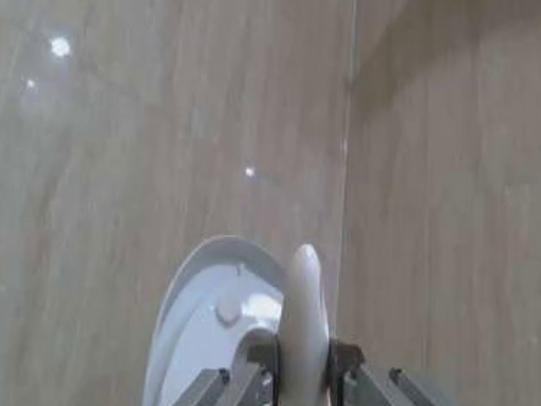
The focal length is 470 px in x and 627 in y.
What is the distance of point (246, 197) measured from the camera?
3.333ft

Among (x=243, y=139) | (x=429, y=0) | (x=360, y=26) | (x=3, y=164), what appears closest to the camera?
(x=3, y=164)

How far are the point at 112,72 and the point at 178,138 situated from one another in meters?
0.15

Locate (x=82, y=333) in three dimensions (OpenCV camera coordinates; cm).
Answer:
(-30.0, 15.6, 74.6)

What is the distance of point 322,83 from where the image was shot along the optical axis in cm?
129.3

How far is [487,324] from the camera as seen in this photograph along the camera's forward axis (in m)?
0.91

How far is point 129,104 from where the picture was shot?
0.88m

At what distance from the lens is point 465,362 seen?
923 mm

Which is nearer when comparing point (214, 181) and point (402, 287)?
point (214, 181)

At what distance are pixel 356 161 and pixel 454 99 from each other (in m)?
0.30

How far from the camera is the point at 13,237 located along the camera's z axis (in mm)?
708

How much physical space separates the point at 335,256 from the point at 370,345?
0.658 ft

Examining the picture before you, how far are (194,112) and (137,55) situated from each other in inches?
5.48

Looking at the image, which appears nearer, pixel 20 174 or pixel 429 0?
pixel 20 174

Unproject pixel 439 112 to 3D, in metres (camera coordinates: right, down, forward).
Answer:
(0.413, -0.166, 1.120)

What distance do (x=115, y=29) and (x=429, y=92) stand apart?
0.74m

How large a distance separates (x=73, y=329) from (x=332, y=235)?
2.206 ft

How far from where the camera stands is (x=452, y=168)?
3.478ft

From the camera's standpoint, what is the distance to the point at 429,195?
3.586ft

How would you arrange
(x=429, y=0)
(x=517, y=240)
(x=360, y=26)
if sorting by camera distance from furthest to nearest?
(x=360, y=26) > (x=429, y=0) > (x=517, y=240)

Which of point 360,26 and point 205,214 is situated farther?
point 360,26

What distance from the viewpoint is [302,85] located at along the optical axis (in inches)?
48.59

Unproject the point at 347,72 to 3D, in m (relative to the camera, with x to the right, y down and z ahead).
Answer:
(0.231, -0.292, 1.383)
